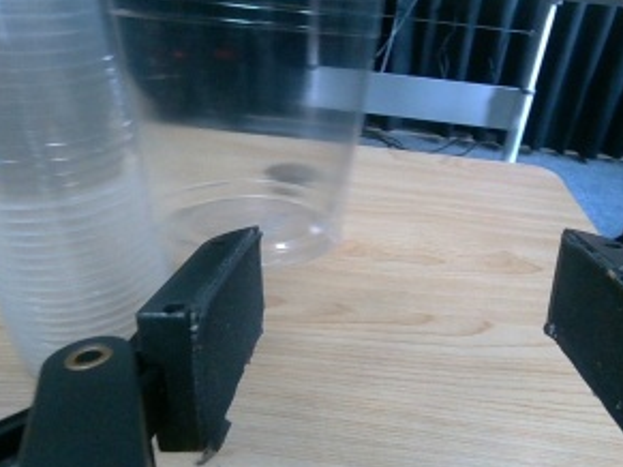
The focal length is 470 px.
- How far is the surface at [414, 444] from me, looking through this camera (centimeters)? Round it.
- 19 cm
- Give me the range from the camera to the surface at [412, 58]. Measure in centimeters. Round it.
- 195 cm
- From this vantage point, how far off is the surface at [249, 412] (centimeters)? Round it.
- 20 cm
